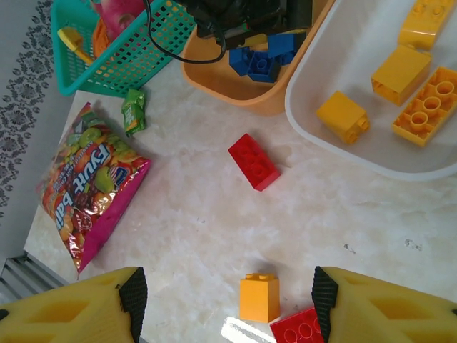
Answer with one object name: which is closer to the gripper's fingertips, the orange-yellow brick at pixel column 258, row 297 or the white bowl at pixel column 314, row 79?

The orange-yellow brick

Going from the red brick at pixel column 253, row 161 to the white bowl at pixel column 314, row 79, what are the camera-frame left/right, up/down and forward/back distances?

Right: 6.0 cm / up: 8.4 cm / back: 3.9 cm

